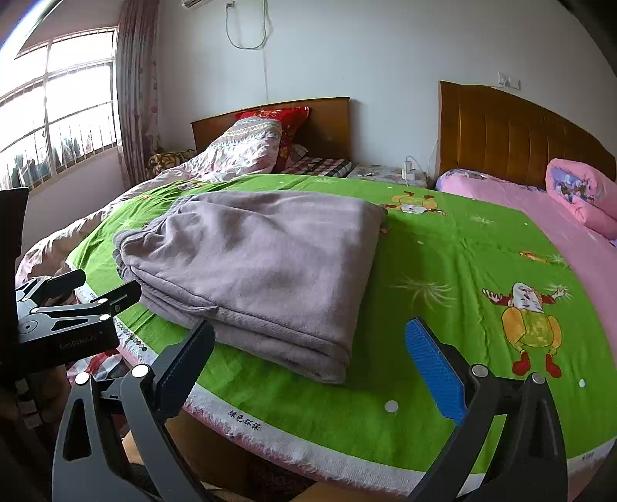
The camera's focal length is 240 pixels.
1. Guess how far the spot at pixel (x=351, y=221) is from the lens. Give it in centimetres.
around 26.5 centimetres
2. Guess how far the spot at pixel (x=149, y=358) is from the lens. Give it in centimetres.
around 16.8 centimetres
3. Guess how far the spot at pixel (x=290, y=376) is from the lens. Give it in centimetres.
around 16.3 centimetres
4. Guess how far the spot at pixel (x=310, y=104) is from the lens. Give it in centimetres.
around 143.5 centimetres
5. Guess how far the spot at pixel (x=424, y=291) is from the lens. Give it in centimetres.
around 22.8 centimetres
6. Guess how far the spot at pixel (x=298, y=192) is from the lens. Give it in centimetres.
around 34.3 centimetres
